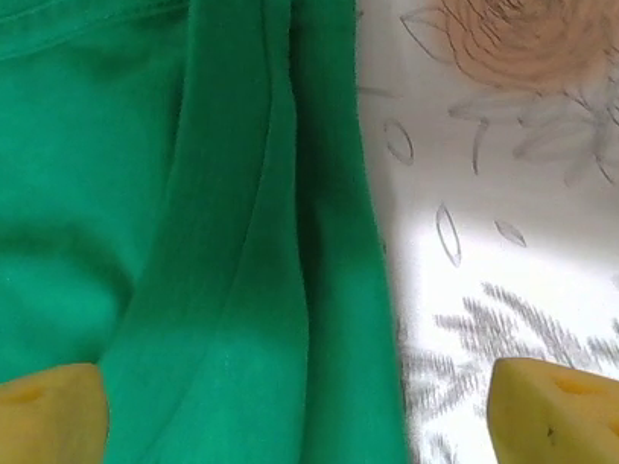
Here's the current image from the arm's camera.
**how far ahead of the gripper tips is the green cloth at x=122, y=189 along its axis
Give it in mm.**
roughly 47 millimetres

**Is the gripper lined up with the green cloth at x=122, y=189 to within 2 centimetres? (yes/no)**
no

